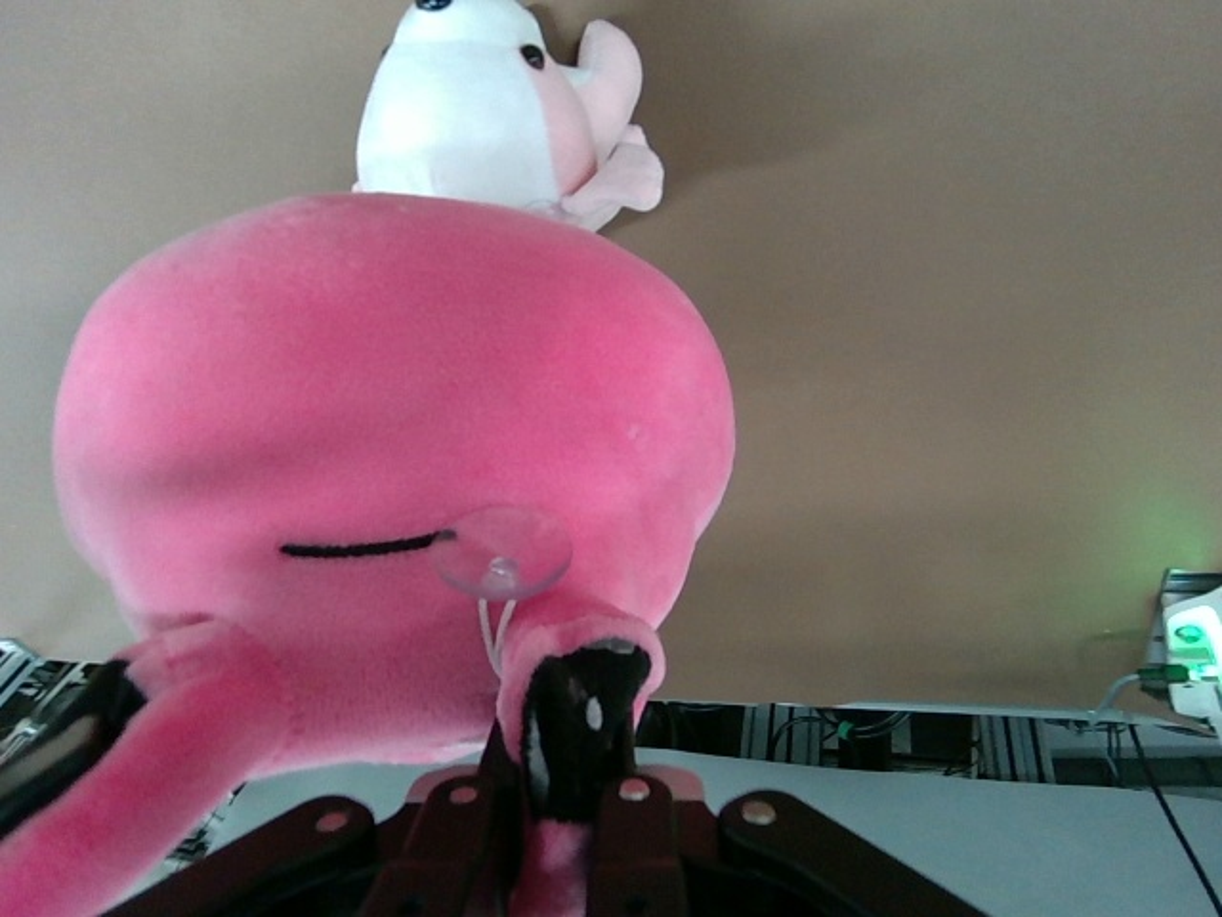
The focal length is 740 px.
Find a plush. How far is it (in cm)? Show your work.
Position in the image: (333, 377)
Endpoints: (73, 537), (665, 614)
Apparent span = sqrt((665 - 73)^2 + (614 - 537)^2) = 597 px
Actual span: about 12.1 cm
Depth = focal length * actual span / apparent span = 740 * 12.1 / 597 = 15.0 cm
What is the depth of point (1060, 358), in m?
0.465
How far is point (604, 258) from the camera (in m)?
0.171
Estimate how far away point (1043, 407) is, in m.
0.491
